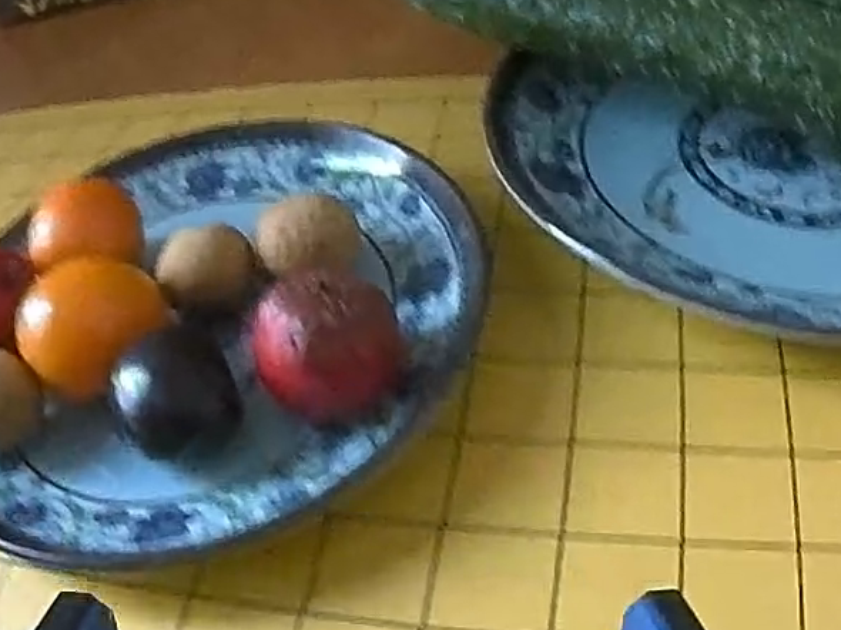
Query: What's the camera's distance to the blue-patterned fruit plate @ (716, 211)?
Result: about 0.211 m
Query: What's the actual width across the dark purple round fruit @ (177, 398)?
Result: about 0.026 m
